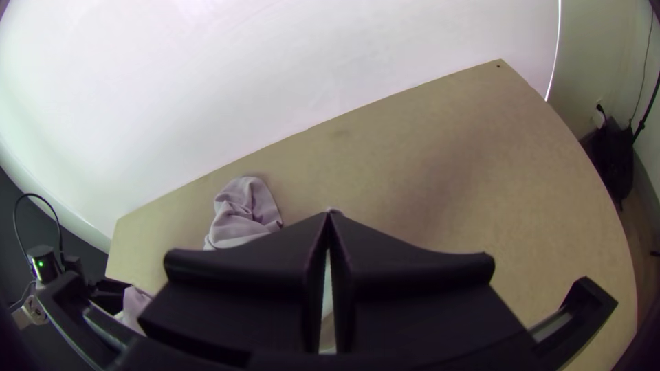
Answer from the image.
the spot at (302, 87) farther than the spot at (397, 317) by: 33 centimeters
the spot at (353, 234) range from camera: 7 centimeters
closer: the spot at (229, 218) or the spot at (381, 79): the spot at (229, 218)
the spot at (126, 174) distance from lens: 45 centimeters
